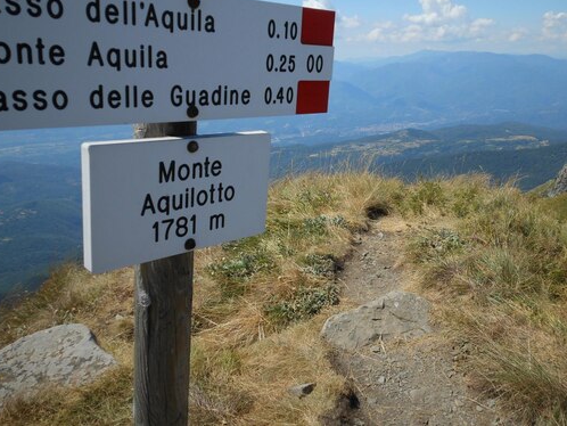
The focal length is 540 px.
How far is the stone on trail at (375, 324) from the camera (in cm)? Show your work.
Edges: (320, 333), (429, 308)
Real size ~ 29.5 cm
Size in pixels = sqrt((429 - 320)**2 + (333 - 308)**2) = 112 px
Depth = focal length * real size / size in pixels = 540 * 29.5 / 112 = 142.2 cm
